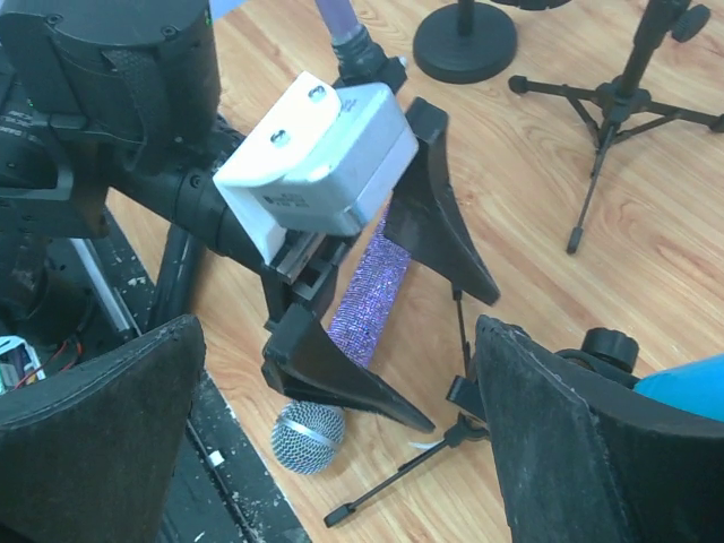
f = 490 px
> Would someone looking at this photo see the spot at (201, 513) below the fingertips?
yep
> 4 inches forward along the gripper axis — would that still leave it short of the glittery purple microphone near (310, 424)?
nope
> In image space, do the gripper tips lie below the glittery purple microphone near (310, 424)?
nope
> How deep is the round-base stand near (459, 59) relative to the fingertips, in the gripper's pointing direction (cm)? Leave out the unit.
40.5
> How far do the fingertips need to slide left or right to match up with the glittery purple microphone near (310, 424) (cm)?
left: 2.4
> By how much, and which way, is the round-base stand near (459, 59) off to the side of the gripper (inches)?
right: 4.5
